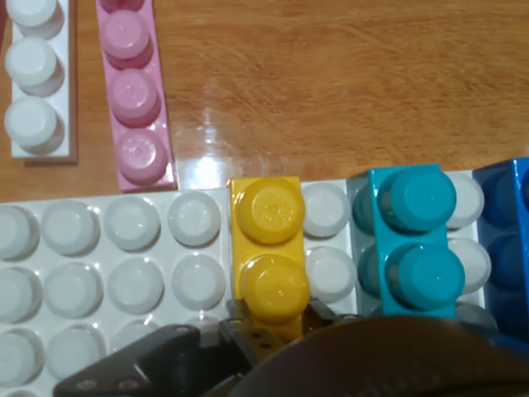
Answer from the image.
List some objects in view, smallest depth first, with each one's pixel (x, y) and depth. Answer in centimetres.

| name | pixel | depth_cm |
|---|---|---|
| blue toy brick | [407, 263] | 20.8 |
| white toy brick | [331, 270] | 24.2 |
| white toy brick | [40, 122] | 25.3 |
| magenta toy brick | [131, 63] | 26.3 |

